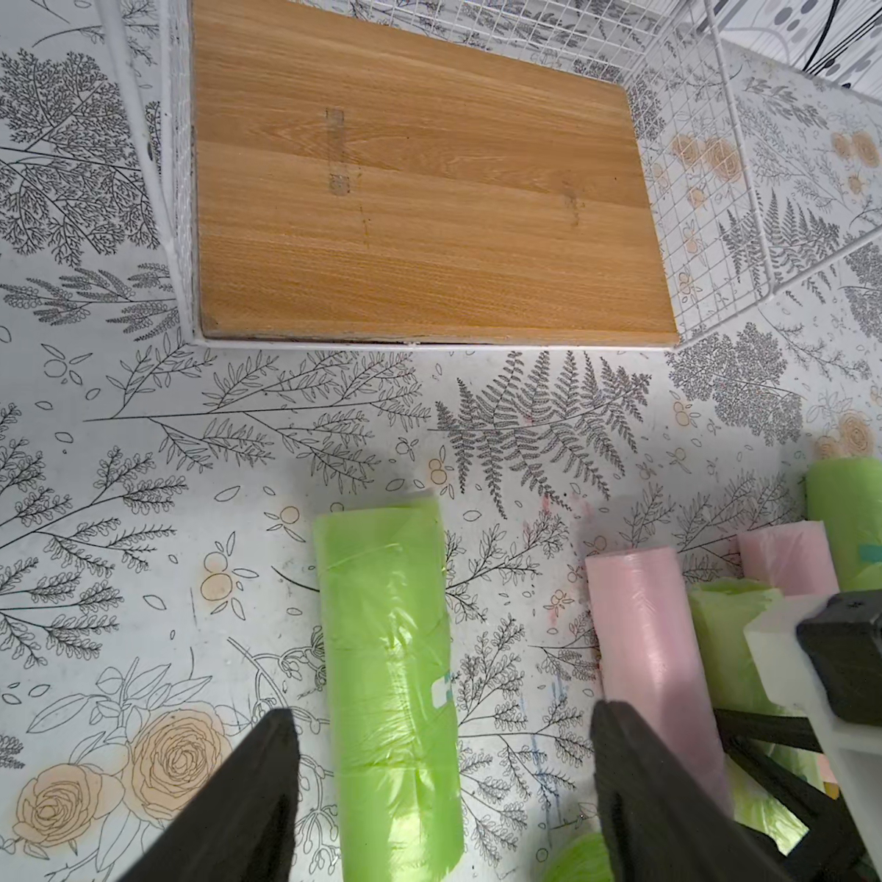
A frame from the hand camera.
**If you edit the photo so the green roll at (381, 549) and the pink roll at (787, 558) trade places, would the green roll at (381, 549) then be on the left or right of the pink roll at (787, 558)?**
right

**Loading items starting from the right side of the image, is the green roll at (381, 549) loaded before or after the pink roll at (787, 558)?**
after

